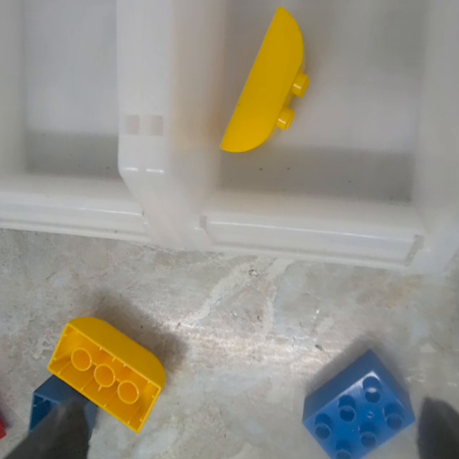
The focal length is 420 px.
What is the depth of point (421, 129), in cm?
20.6
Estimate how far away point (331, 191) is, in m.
0.22
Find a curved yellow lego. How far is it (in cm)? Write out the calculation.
Position in the image: (278, 81)
Endpoints: (247, 77), (293, 96)
Apparent size = √((293 - 247)² + (96 - 77)²) = 50 px
True size ≈ 2.2 cm
Depth = focal length · true size / apparent size = 420 · 2.2 / 50 = 18.5 cm
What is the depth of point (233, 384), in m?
0.25
